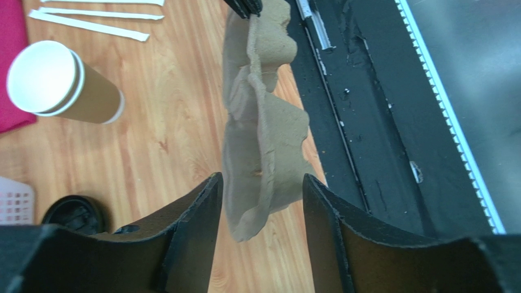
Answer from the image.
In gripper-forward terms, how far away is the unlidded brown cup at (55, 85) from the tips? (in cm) Roughly 16.5 cm ahead of the tips.
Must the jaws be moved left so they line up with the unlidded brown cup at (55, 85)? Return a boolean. True
